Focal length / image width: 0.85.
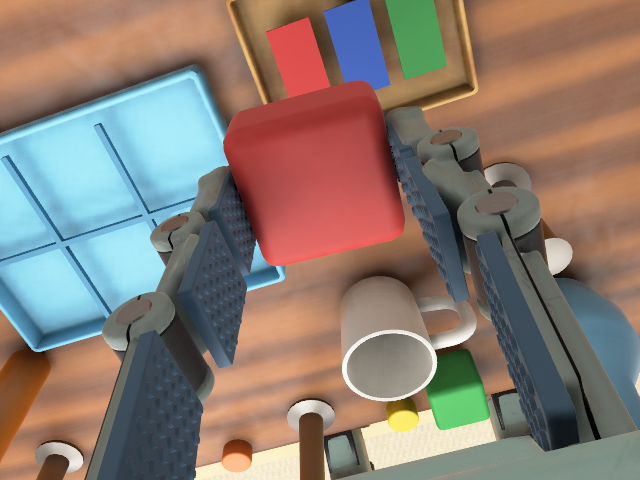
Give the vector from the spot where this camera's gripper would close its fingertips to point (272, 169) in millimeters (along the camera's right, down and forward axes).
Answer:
(-14, -8, -3)

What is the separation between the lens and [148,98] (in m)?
0.350

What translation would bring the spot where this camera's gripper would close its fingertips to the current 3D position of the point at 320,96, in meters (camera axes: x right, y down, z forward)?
(0.000, -0.032, 0.002)

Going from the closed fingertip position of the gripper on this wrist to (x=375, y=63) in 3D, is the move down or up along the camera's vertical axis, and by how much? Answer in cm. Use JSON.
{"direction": "up", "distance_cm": 9.2}

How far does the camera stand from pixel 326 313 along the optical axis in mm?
446

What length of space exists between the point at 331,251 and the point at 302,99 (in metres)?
0.050

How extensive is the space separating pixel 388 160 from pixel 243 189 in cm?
4.6

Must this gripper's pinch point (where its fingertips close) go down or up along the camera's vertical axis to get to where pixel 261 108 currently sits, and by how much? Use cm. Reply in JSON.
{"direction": "up", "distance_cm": 3.0}

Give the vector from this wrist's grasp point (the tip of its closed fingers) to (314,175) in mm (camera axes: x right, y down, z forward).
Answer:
(-1, -7, -2)

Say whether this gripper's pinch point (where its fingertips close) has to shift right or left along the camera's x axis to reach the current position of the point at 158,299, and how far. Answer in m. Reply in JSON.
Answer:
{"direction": "left", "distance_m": 0.036}

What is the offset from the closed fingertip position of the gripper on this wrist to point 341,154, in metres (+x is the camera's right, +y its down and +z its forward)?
(0.007, -0.013, -0.005)

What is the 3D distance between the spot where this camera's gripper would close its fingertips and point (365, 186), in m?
0.015

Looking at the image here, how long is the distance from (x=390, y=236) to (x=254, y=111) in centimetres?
6.0

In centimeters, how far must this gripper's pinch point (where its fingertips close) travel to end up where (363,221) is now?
1.7

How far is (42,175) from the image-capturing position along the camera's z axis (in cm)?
37.4

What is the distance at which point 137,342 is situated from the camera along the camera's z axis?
0.112m

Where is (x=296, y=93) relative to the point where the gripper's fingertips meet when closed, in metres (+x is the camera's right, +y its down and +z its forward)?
(-0.014, -0.076, 0.164)

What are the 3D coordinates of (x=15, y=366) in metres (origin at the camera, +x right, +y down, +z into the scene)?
(-0.240, 0.100, 0.432)

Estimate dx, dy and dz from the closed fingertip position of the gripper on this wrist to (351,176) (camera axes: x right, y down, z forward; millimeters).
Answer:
(10, -6, -2)

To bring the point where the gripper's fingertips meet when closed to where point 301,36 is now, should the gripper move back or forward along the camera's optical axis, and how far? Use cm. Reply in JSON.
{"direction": "forward", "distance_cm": 14.8}
